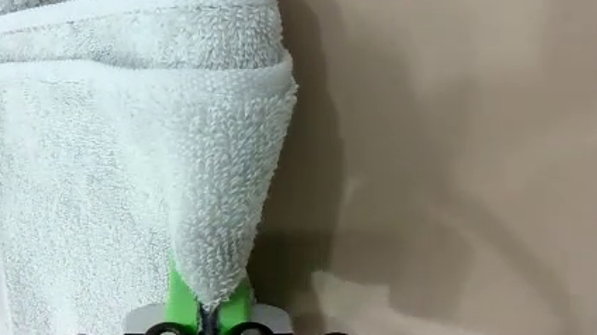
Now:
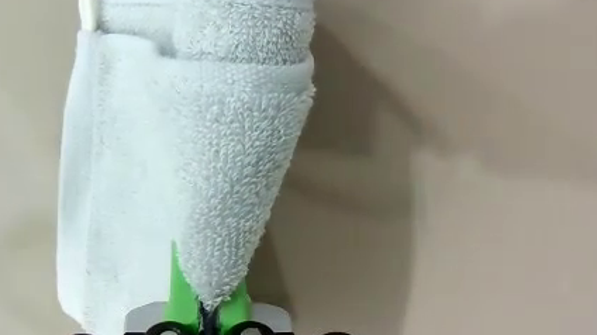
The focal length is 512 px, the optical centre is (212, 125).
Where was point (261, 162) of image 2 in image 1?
moved
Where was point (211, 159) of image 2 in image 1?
moved
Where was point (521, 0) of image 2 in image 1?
out of view
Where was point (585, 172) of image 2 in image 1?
out of view
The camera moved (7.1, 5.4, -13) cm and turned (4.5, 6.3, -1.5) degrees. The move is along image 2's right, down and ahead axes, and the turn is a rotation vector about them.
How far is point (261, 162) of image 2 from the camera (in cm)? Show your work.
Match in image 1: it moved, so can't triangulate
Depth by eye: about 14.8 cm
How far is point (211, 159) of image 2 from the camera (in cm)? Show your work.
Match in image 1: it moved, so can't triangulate
Depth by eye: about 14.8 cm
